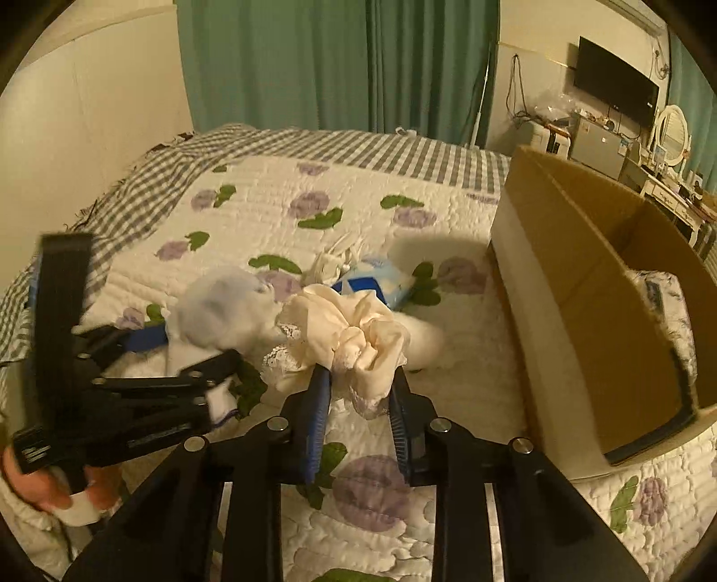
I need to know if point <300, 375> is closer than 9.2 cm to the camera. no
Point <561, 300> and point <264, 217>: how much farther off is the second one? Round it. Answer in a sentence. Subtracting the depth of point <561, 300> from that of point <264, 217> gives 18 cm.
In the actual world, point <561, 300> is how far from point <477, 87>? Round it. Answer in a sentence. The vector from point <561, 300> to point <477, 87> has a length of 208 cm.
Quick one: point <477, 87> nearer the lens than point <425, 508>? no
